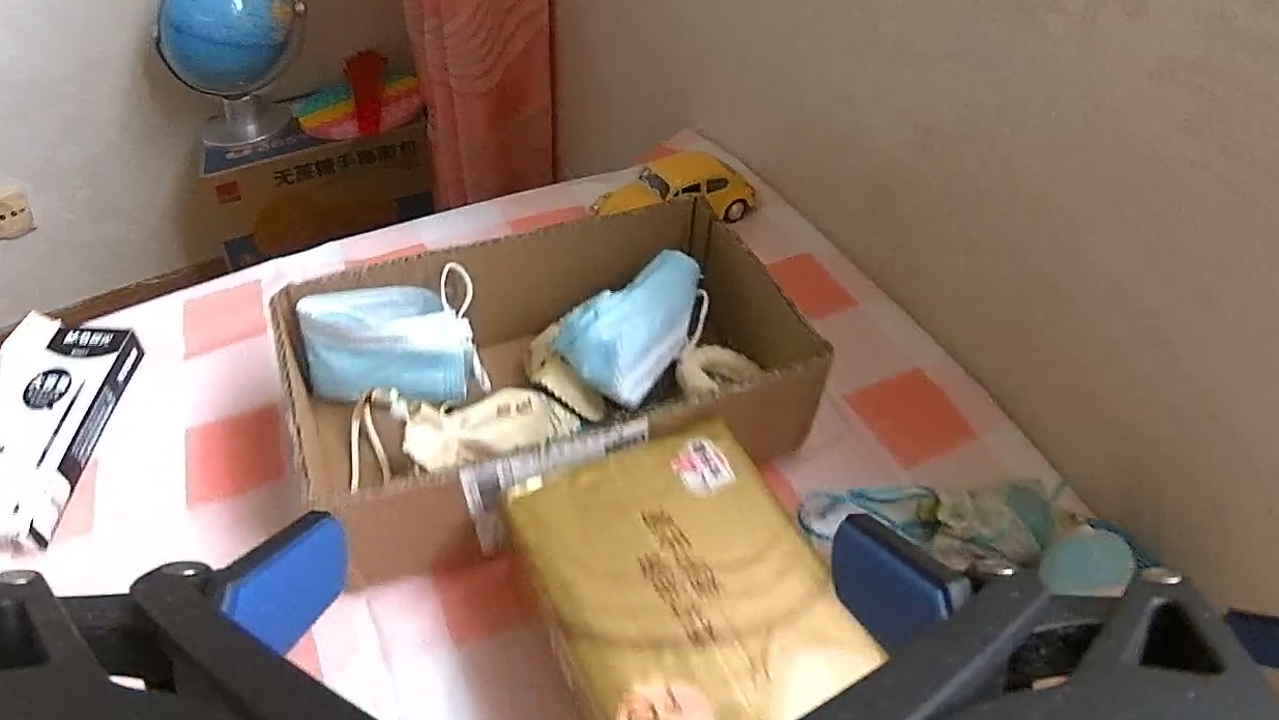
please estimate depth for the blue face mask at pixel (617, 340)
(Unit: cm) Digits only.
34.5
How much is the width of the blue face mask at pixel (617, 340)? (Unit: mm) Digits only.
46
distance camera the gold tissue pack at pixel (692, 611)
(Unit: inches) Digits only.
9.3
